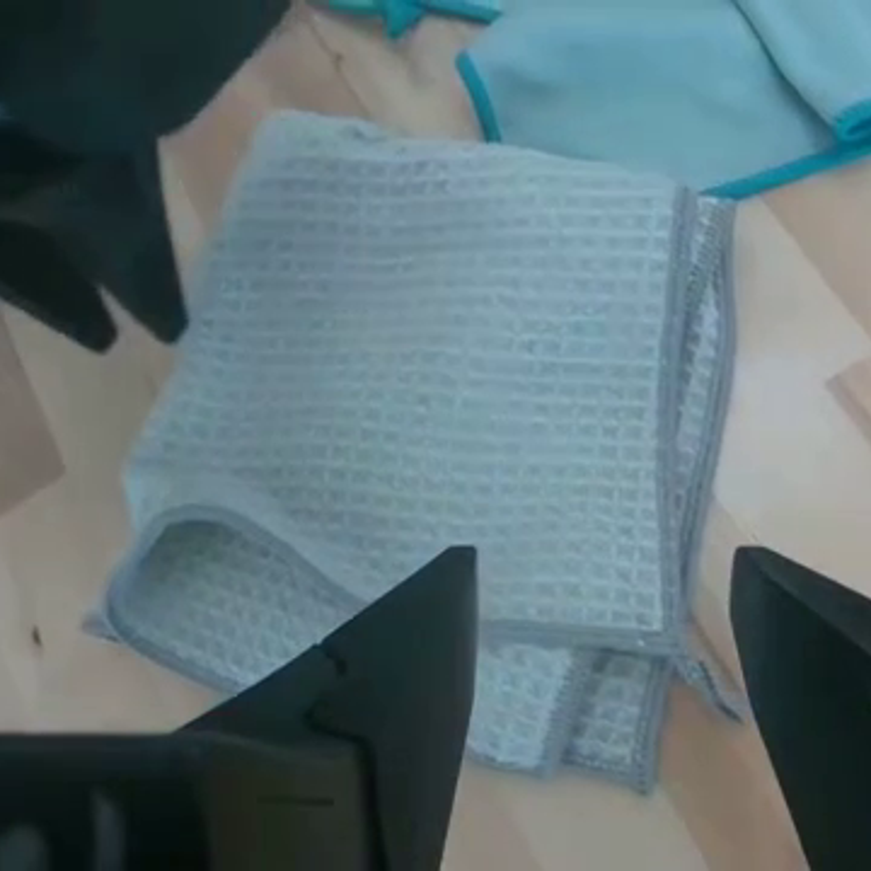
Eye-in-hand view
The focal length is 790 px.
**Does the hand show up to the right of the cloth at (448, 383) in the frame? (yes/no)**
Yes.

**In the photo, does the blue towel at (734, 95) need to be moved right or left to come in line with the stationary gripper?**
Left.

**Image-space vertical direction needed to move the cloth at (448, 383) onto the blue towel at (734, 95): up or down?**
Up.

